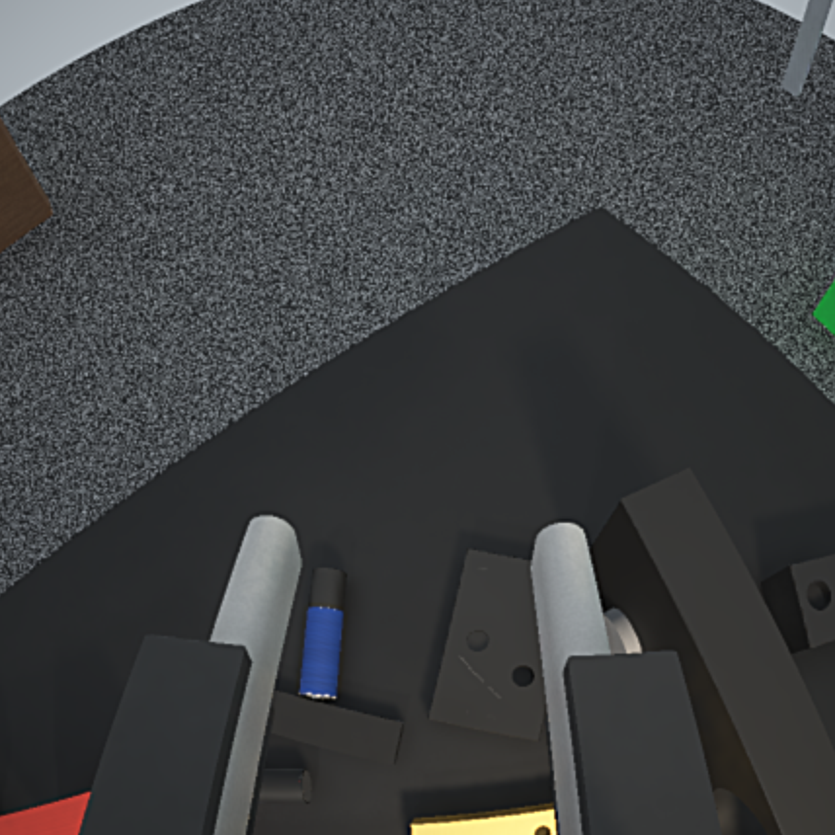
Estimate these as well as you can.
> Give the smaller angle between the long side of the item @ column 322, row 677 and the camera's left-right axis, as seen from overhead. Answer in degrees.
~86°
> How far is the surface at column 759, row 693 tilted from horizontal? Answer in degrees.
~0°
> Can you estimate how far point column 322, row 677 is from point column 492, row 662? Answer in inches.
~3.2in
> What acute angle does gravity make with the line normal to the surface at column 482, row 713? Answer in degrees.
~0°
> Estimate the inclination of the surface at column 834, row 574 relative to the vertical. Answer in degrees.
~89°
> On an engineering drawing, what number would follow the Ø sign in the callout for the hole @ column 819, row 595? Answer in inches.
~0.6in
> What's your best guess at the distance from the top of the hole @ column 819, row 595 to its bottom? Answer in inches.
~0.3in
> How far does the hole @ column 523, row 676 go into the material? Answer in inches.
~0.4in
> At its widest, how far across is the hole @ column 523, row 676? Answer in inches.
~0.4in
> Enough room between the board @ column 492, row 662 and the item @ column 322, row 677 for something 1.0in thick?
yep
